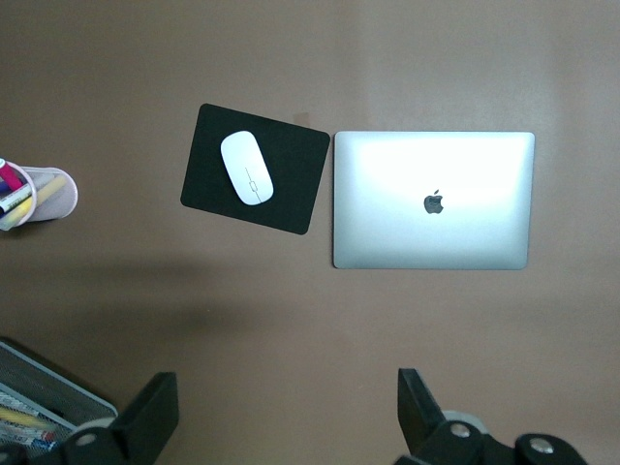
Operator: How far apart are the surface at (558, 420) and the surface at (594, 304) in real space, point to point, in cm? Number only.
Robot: 20.2
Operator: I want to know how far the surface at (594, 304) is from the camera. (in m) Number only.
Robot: 0.594
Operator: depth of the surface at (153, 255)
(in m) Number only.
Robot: 0.604
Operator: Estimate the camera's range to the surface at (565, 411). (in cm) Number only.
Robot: 61.4
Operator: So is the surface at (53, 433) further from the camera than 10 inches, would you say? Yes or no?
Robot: yes
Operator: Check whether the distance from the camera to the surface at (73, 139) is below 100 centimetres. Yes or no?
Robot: yes
